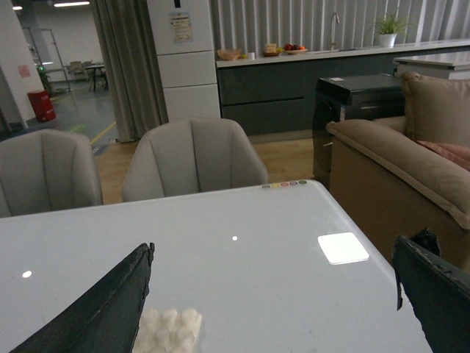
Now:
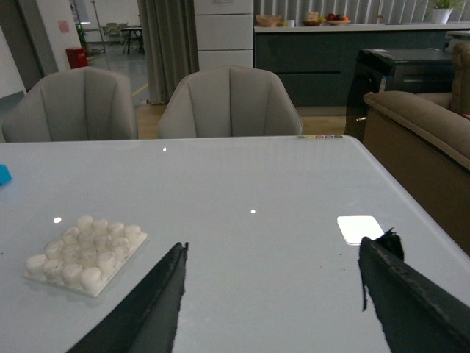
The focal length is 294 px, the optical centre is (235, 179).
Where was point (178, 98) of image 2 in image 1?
[141, 155]
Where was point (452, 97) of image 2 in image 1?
[406, 121]
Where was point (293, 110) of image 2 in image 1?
[256, 157]
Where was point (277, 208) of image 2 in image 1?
[245, 278]
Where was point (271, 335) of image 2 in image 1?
out of view
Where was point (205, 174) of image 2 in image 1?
[171, 242]
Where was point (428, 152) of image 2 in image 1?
[391, 180]
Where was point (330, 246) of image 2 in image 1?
[299, 321]
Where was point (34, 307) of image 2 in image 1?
out of view
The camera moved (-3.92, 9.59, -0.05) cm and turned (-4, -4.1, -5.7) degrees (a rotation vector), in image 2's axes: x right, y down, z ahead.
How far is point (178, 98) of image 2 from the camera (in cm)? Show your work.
Same point in image 1: (141, 155)
Lens distortion: small
With the camera's turn undone = (141, 155) rotated by (4, 4.1, 5.7) degrees = (167, 127)
Disparity in y = 127 - 98 = 29 px
Pixels from centre = 127 - 179 = -52 px
Depth = (focal length × move down - pixels from centre × move ahead) / disparity = (294 × 9.59 - (-52) × (-0.05)) / 29 = (2819.46 - 2.6) / 29 = 2816.86 / 29 = 97.1 cm
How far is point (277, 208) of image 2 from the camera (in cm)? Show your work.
Same point in image 1: (245, 278)
Lens distortion: small
With the camera's turn undone = (245, 278) rotated by (4, 4.1, 5.7) degrees = (257, 258)
Disparity in y = 258 - 208 = 50 px
Pixels from centre = 258 - 179 = 79 px
Depth = (focal length × move down - pixels from centre × move ahead) / disparity = (294 × 9.59 - 79 × (-0.05)) / 50 = (2819.46 - (-3.95)) / 50 = 2823.41 / 50 = 56.5 cm
